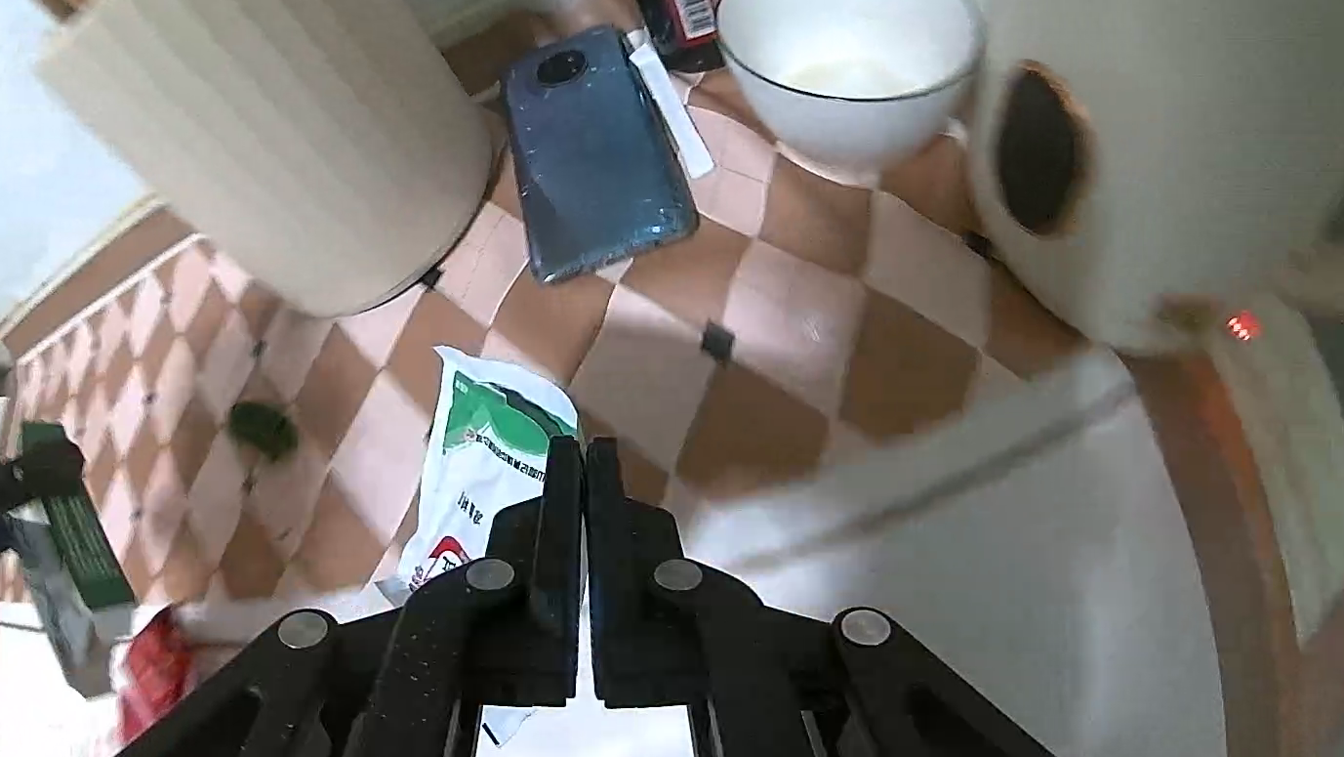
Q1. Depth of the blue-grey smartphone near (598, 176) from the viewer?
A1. About 11.2 in

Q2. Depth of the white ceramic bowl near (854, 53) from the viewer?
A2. About 10.2 in

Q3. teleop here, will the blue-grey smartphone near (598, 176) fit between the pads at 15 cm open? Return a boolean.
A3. True

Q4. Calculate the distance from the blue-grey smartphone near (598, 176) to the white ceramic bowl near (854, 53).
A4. About 5.7 in

